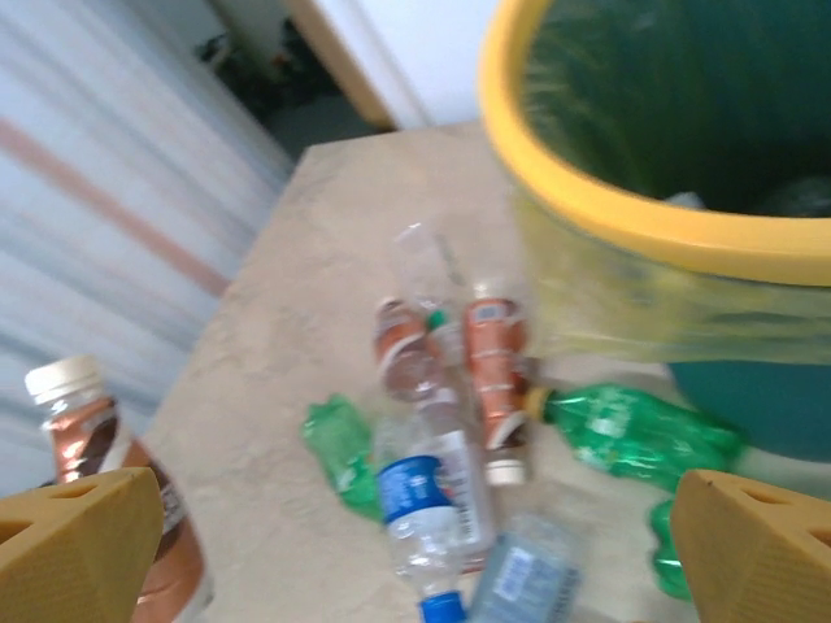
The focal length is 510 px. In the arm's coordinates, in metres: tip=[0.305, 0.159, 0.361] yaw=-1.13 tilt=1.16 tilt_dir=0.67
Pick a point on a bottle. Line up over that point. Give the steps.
Bottle: at (621, 428)
Spot straight below the gripper: below the image
Error right in the image ≈ 0.008 m
Error up in the image ≈ 0.128 m
Image right, in the arm's axes = (cos(yaw), sin(yaw)) = (cos(-1.13), sin(-1.13)) = (0.427, -0.904)
Image up, in the arm's axes = (-sin(yaw), cos(yaw)) = (0.904, 0.427)
Move = error right × image right + error up × image up = 0.008 × (0.427, -0.904) + 0.128 × (0.904, 0.427) = (0.119, 0.047) m
Target = tip + move = (0.305, 0.159) + (0.119, 0.047) = (0.424, 0.206) m
Length of the move = √(0.119² + 0.047²) = 0.128 m
Lined up to begin with (within 0.02 m)? 0.128 ≥ 0.02, so no
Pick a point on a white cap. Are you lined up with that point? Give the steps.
White cap: at (70, 375)
Spot straight below the gripper: below the image
Error right in the image ≈ -0.234 m
Error up in the image ≈ 0.104 m
Image right, in the arm's axes = (cos(yaw), sin(yaw)) = (cos(-1.13), sin(-1.13)) = (0.427, -0.904)
Image up, in the arm's axes = (-sin(yaw), cos(yaw)) = (0.904, 0.427)
Move = error right × image right + error up × image up = -0.234 × (0.427, -0.904) + 0.104 × (0.904, 0.427) = (-0.006, 0.256) m
Target = tip + move = (0.305, 0.159) + (-0.006, 0.256) = (0.299, 0.415) m
Length of the move = √((-0.006)² + 0.256²) = 0.256 m
Lined up (within 0.02 m)? 0.256 ≥ 0.02, so no
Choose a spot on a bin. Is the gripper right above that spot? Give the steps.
Bin: at (621, 107)
Spot straight below the gripper: below the image
Error right in the image ≈ 0.071 m
Error up in the image ≈ 0.257 m
Image right, in the arm's axes = (cos(yaw), sin(yaw)) = (cos(-1.13), sin(-1.13)) = (0.427, -0.904)
Image up, in the arm's axes = (-sin(yaw), cos(yaw)) = (0.904, 0.427)
Move = error right × image right + error up × image up = 0.071 × (0.427, -0.904) + 0.257 × (0.904, 0.427) = (0.263, 0.046) m
Target = tip + move = (0.305, 0.159) + (0.263, 0.046) = (0.568, 0.205) m
Length of the move = √(0.263² + 0.046²) = 0.267 m
Lined up (within 0.02 m)? 0.267 ≥ 0.02, so no
